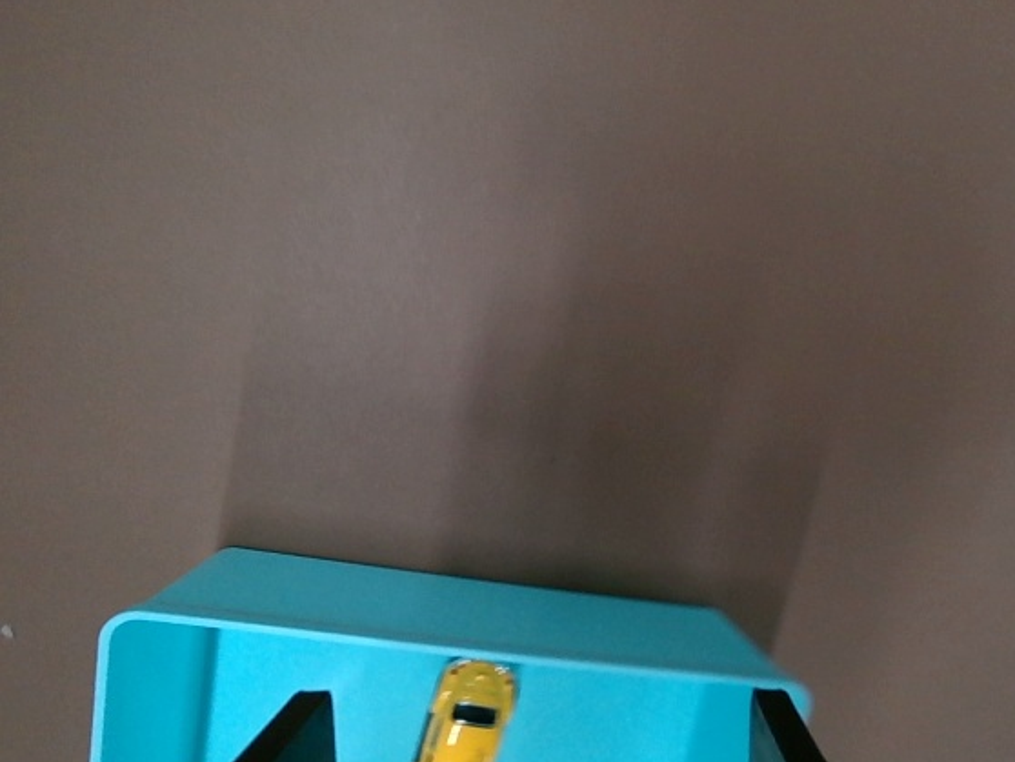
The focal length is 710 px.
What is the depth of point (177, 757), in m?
0.379
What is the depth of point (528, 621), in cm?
35.5
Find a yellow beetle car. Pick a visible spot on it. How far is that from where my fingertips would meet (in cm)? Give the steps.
Where the fingertips would meet: pixel (543, 703), depth ≈ 16.4 cm
Yellow beetle car: pixel (475, 697), depth ≈ 40.0 cm
Forward = object depth - fingertip depth = 40.0 - 16.4 = 23.6 cm
Right of the fingertips ≈ -5.3 cm
Down from the fingertips ≈ 8.6 cm
Distance = √(forward² + right² + down²) = √(23.6² + (-5.3)² + 8.6²) = 25.7 cm
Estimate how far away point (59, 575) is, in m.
0.373
